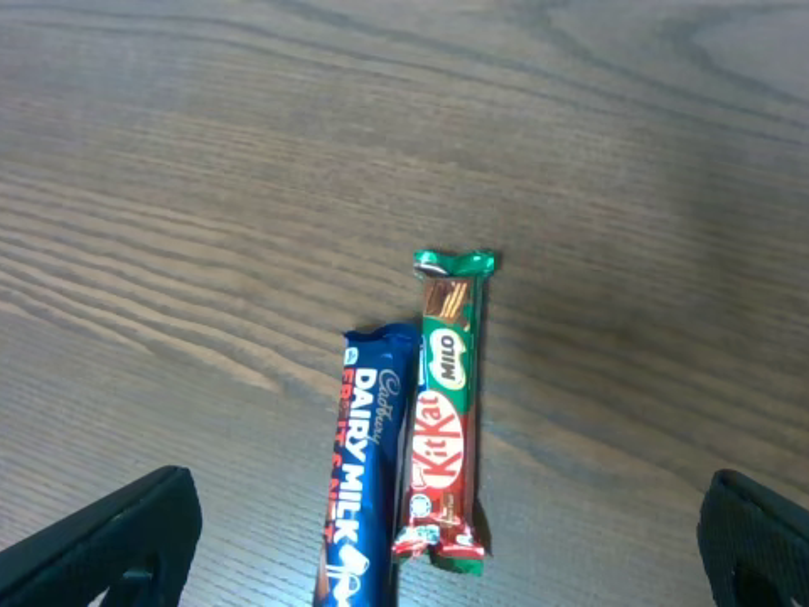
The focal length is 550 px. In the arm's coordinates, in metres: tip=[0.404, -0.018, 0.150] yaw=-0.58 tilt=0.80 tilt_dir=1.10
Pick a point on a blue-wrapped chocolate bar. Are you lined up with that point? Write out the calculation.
Blue-wrapped chocolate bar: at (381, 351)
Spot straight below the gripper: (475, 496)
Gap right in the picture ~ -0.042 m
Gap up in the picture ~ 0.062 m
Picture right, in the arm's axes = (cos(yaw), sin(yaw)) = (cos(-0.58), sin(-0.58)) = (0.836, -0.548)
Picture up, in the arm's axes = (-sin(yaw), cos(yaw)) = (0.548, 0.836)
Move = gap right * picture right + gap up * picture up = -0.042 * (0.836, -0.548) + 0.062 * (0.548, 0.836) = (-0.001, 0.075) m
New position = tip + move = (0.404, -0.018) + (-0.001, 0.075) = (0.403, 0.057) m
Length of the move = sqrt((-0.001)**2 + 0.075**2) = 0.075 m
Lined up (within 0.02 m)? 0.075 >= 0.02, so no
